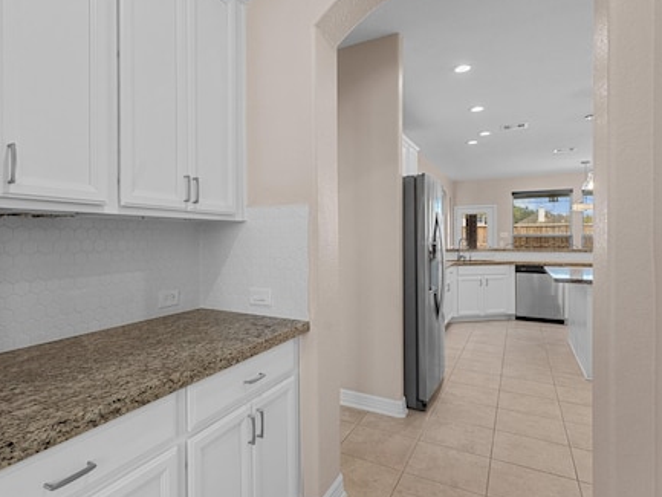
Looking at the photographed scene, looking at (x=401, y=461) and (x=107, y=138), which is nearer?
(x=107, y=138)

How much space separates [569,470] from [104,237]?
2.72 m

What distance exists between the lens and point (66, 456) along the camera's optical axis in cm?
83

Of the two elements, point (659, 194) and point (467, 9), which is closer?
point (659, 194)

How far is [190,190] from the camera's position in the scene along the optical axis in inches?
62.9

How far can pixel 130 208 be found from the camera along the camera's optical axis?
135 cm

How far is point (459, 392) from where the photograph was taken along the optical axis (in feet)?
11.9

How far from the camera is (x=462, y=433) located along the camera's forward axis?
2871 mm

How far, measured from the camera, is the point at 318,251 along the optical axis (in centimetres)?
188

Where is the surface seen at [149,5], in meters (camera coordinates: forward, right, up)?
(1.38, -0.68, 0.91)

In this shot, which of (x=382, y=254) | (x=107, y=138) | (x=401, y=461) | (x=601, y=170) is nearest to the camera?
(x=107, y=138)

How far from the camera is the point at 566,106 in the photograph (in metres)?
4.97

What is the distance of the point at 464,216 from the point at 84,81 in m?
10.5

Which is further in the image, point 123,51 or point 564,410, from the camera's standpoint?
point 564,410

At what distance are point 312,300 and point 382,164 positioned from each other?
5.10 feet

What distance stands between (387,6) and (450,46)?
0.85 m

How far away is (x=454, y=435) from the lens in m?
2.84

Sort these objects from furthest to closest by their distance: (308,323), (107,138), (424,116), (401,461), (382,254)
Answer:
(424,116) → (382,254) → (401,461) → (308,323) → (107,138)

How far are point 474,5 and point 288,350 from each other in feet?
8.14

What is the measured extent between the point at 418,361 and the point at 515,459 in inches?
31.5

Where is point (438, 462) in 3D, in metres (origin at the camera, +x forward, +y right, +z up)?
(2.49, 0.58, -1.21)

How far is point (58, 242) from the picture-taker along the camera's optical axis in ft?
4.62

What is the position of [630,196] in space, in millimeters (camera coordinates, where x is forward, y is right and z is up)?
(1388, 892, 164)
